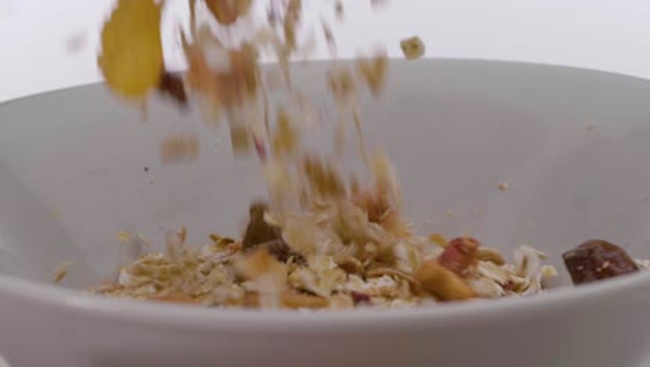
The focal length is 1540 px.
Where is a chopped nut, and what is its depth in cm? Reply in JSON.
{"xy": [442, 282], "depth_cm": 31.6}
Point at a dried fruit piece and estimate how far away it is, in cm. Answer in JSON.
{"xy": [597, 262], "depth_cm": 34.1}
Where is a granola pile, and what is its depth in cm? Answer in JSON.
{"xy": [325, 270], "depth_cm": 32.5}
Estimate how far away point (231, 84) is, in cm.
32.7
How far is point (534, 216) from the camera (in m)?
0.383
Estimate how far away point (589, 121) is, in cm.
38.4
